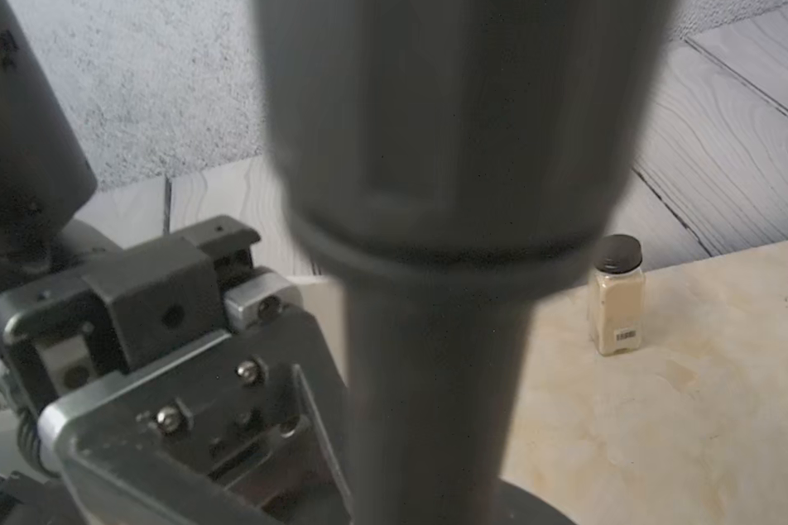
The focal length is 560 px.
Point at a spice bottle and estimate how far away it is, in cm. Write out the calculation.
Pixel: (619, 255)
Edges: (612, 353), (619, 234)
Span in pixels = sqrt((619 - 612)**2 + (353 - 234)**2) = 119 px
Actual span ~ 11.0 cm
Depth = focal length * actual span / span in pixels = 560 * 11.0 / 119 = 51.8 cm
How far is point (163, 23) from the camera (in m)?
0.464
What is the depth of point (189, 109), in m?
0.507
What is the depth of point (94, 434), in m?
0.123
